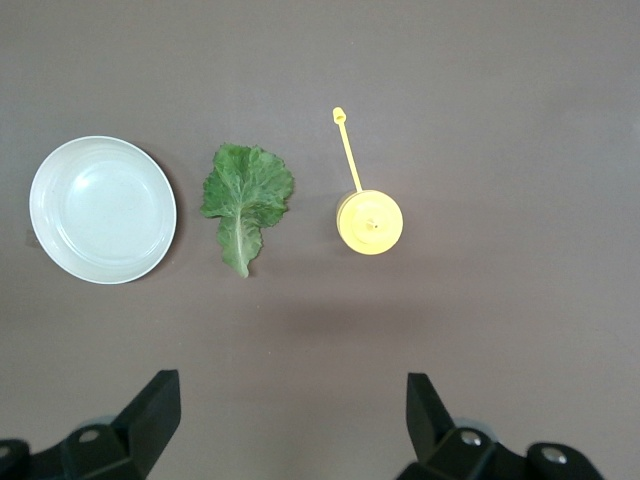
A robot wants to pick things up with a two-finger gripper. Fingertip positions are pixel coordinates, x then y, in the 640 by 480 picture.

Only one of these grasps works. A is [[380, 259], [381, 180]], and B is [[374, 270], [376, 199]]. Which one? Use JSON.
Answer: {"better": "A", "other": "finger_hits_object"}

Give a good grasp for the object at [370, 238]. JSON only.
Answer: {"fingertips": [[346, 254], [391, 188]]}

